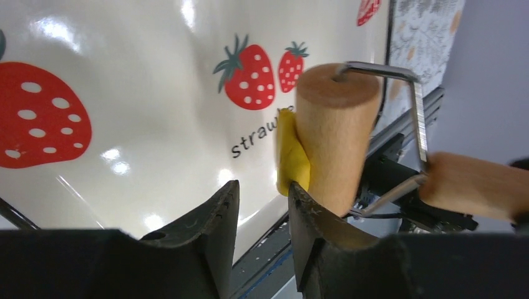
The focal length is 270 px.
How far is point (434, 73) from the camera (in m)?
0.512
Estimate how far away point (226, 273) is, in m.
0.103
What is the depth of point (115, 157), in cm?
15.6
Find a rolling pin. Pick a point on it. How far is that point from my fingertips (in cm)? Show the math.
Where the fingertips would meet: at (261, 186), depth ≈ 14.9 cm
Rolling pin: at (337, 103), depth ≈ 11.8 cm
Ahead = object depth - fingertip depth = 11.8 - 14.9 = -3.1 cm
Right of the fingertips ≈ 3.3 cm
Down from the fingertips ≈ -4.0 cm
Straight-line distance = sqrt(ahead^2 + right^2 + down^2) = sqrt((-3.1)^2 + 3.3^2 + (-4.0)^2) = 6.0 cm
